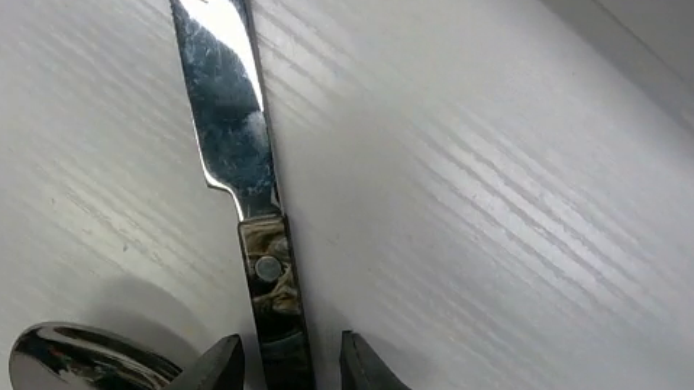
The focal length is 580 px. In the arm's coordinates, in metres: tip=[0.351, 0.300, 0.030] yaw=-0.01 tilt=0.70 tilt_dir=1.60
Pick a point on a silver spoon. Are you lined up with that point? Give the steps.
Silver spoon: pixel (78, 376)
Spot straight below the gripper: (291, 346)
Gap right in the image ≈ -0.046 m
Gap up in the image ≈ 0.000 m
Image right, in the arm's axes = (cos(yaw), sin(yaw)) = (cos(-0.01), sin(-0.01)) = (1.000, -0.010)
Image up, in the arm's axes = (-sin(yaw), cos(yaw)) = (0.010, 1.000)
Move = gap right · image right + gap up · image up = -0.046 · (1.000, -0.010) + 0.000 · (0.010, 1.000) = (-0.046, 0.000) m
Target = tip + move = (0.351, 0.300) + (-0.046, 0.000) = (0.305, 0.300) m
Distance to move = √((-0.046)² + 0.000²) = 0.046 m
Lined up (within 0.02 m)? 0.046 ≥ 0.02, so no
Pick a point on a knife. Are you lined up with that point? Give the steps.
Knife: pixel (216, 42)
Spot straight below the gripper: (291, 346)
Gap right in the image ≈ -0.015 m
Gap up in the image ≈ 0.075 m
Image right, in the arm's axes = (cos(yaw), sin(yaw)) = (cos(-0.01), sin(-0.01)) = (1.000, -0.010)
Image up, in the arm's axes = (-sin(yaw), cos(yaw)) = (0.010, 1.000)
Move = gap right · image right + gap up · image up = -0.015 · (1.000, -0.010) + 0.075 · (0.010, 1.000) = (-0.014, 0.075) m
Target = tip + move = (0.351, 0.300) + (-0.014, 0.075) = (0.337, 0.375) m
Distance to move = √((-0.014)² + 0.075²) = 0.076 m
Lined up (within 0.02 m)? 0.076 ≥ 0.02, so no
